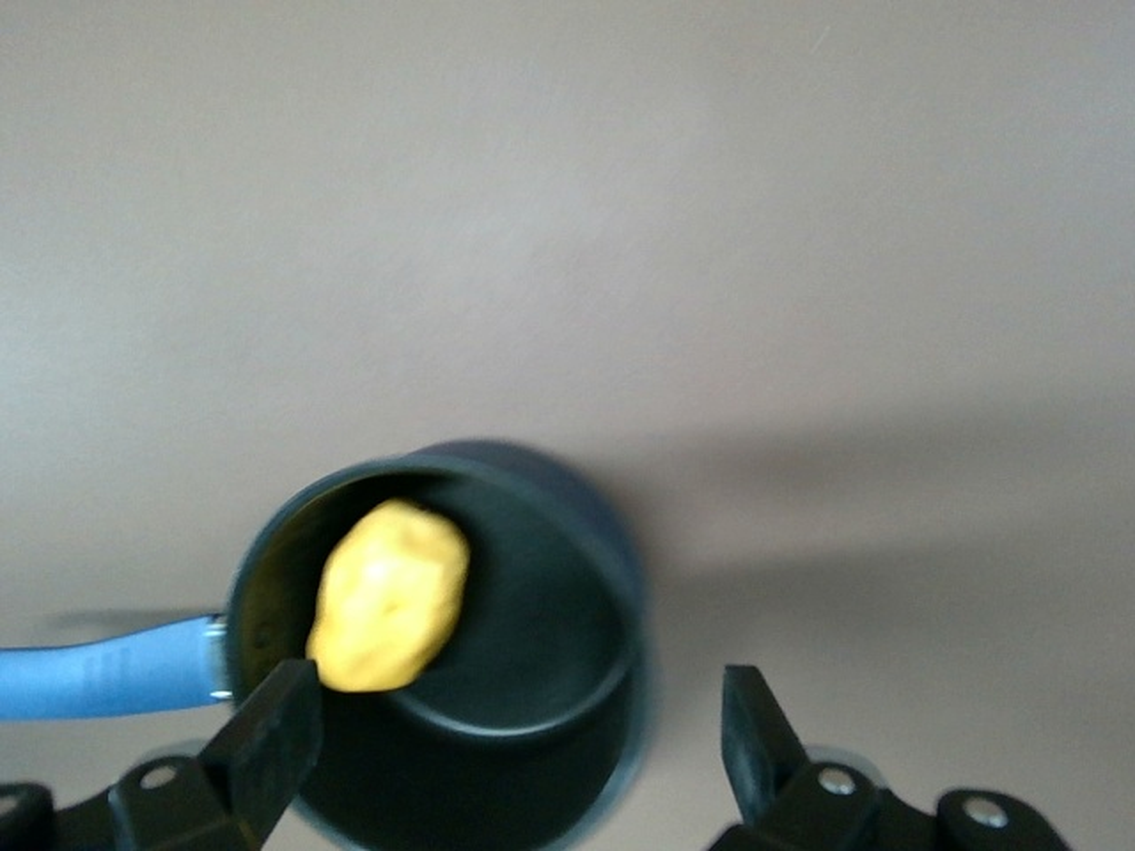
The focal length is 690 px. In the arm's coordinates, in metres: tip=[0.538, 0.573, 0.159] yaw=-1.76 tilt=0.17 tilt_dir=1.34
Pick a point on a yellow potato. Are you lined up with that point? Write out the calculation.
Yellow potato: at (387, 607)
Spot straight below the gripper: (601, 524)
Gap right in the picture: about -0.084 m
Gap up in the picture: about -0.026 m
Picture right, in the arm's axes = (cos(yaw), sin(yaw)) = (cos(-1.76), sin(-1.76)) = (-0.188, -0.982)
Picture up, in the arm's axes = (-sin(yaw), cos(yaw)) = (0.982, -0.188)
Move = gap right * picture right + gap up * picture up = -0.084 * (-0.188, -0.982) + (-0.026) * (0.982, -0.188) = (-0.010, 0.087) m
Goal = tip + move = (0.538, 0.573) + (-0.010, 0.087) = (0.528, 0.660) m
Length of the move = sqrt((-0.010)^2 + 0.087^2) = 0.088 m
Lined up (within 0.02 m)? 0.088 >= 0.02, so no
